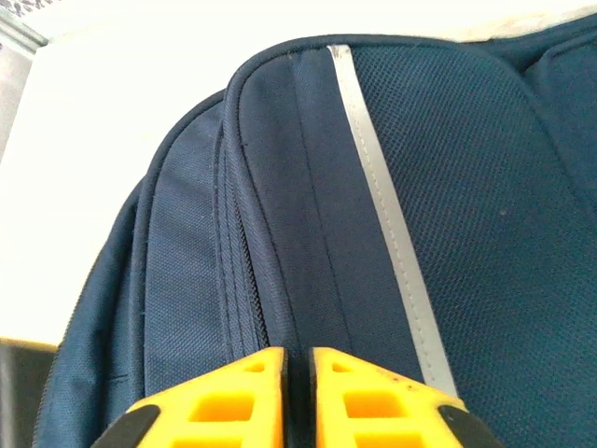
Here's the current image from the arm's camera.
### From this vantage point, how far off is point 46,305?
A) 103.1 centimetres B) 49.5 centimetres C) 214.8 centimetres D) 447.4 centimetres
B

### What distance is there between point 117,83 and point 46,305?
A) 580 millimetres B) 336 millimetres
B

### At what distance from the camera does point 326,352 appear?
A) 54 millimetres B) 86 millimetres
B

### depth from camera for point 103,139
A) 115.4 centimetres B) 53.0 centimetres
B

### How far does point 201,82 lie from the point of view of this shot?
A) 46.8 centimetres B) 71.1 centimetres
A

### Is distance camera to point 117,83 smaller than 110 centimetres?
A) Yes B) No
A

